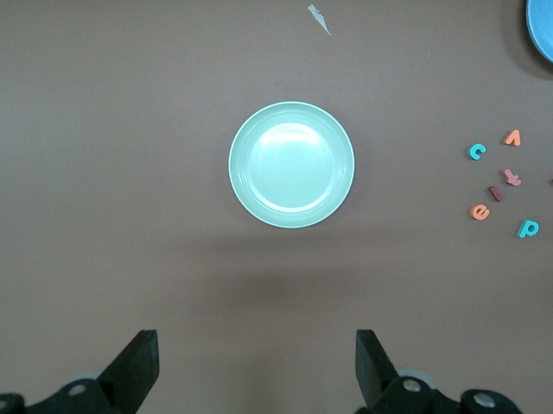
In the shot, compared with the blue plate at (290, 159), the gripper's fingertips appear lower.
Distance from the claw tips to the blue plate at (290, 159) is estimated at 406 mm.
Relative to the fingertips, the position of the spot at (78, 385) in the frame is lower.
